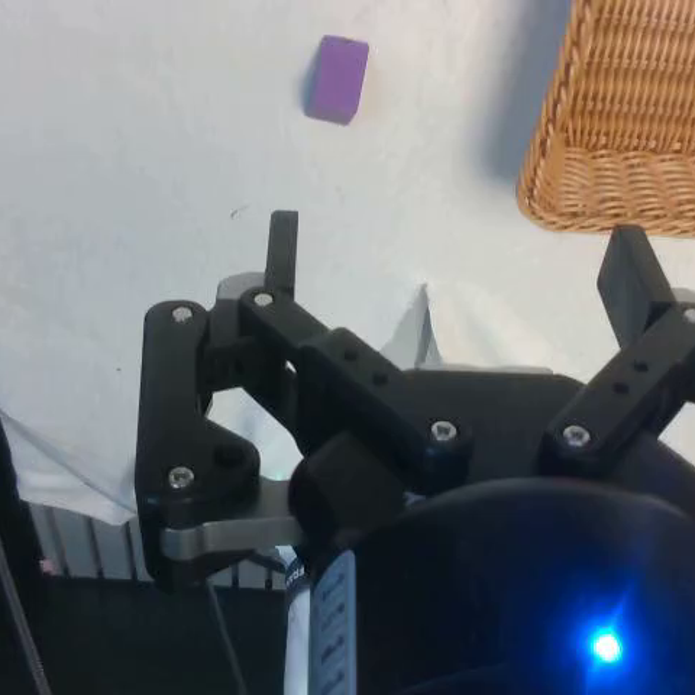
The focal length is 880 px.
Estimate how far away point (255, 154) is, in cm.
60.6
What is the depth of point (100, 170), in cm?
62.2
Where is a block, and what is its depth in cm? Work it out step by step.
Location: (336, 77)
Opposite edges: (329, 120), (347, 38)
Size in pixels = sqrt((347 - 329)^2 + (120 - 38)^2) = 84 px
Physical size ≈ 4.9 cm
Depth = focal length * physical size / size in pixels = 880 * 4.9 / 84 = 51.3 cm
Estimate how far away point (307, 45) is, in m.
0.546
